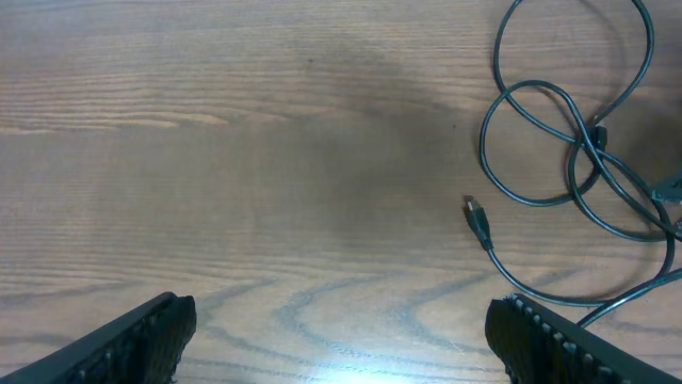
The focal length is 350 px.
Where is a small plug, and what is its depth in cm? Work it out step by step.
Pixel: (474, 212)
Edges: (467, 199), (491, 247)
Size in pixels = sqrt((491 - 467)^2 + (247 - 199)^2) = 54 px
Actual size ≈ 5.4 cm
Depth = focal length * actual size / size in pixels = 350 * 5.4 / 54 = 35.0 cm
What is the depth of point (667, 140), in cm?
37.0
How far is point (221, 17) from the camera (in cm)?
45.7
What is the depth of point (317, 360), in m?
0.328
